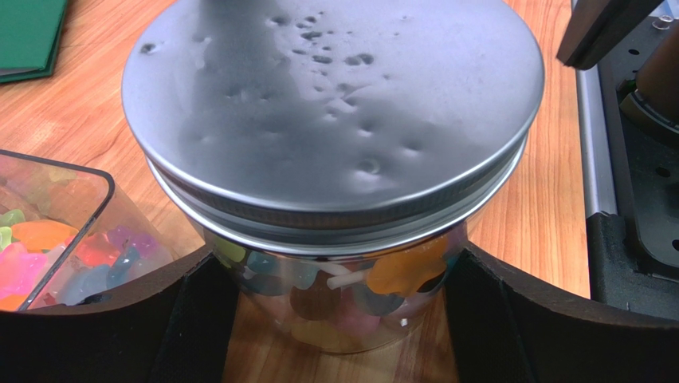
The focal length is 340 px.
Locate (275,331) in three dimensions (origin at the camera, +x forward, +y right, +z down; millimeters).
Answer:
(134, -27, 53)

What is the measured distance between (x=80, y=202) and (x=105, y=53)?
0.17m

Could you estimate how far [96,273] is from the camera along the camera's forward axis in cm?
11.2

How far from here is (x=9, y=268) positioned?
0.406 ft

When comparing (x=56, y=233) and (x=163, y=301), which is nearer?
(x=163, y=301)

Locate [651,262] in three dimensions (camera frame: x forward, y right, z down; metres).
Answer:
(0.140, 0.126, 0.028)

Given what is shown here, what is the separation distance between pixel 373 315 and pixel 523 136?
0.06 metres

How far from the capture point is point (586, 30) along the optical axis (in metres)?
0.07

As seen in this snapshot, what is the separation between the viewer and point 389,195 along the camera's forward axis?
0.05m

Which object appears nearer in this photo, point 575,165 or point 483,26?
point 483,26

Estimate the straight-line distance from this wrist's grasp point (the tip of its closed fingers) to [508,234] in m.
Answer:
0.08

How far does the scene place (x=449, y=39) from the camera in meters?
0.07

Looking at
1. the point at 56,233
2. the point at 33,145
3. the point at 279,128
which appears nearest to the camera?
the point at 279,128

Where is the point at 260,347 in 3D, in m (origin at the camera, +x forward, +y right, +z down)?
(0.131, -0.032, 0.058)

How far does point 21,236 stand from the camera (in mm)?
134

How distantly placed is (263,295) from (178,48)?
5.9 cm

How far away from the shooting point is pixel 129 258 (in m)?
0.13

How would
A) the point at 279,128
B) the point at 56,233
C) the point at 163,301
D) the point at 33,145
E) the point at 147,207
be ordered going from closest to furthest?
the point at 279,128, the point at 163,301, the point at 56,233, the point at 147,207, the point at 33,145

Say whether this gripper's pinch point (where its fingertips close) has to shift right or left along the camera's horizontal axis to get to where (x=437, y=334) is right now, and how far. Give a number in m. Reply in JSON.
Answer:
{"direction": "right", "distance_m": 0.037}

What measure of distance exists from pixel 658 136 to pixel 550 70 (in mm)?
76

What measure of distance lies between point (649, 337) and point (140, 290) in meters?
0.10

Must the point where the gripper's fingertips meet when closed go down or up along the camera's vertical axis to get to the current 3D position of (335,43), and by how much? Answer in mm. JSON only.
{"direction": "up", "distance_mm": 48}

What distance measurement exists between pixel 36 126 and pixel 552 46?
0.34 meters

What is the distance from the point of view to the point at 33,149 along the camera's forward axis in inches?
7.59

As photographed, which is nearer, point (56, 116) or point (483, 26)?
point (483, 26)

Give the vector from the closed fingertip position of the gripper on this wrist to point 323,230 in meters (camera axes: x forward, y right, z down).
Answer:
(-0.098, -0.002, -0.013)

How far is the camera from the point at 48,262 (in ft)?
0.42
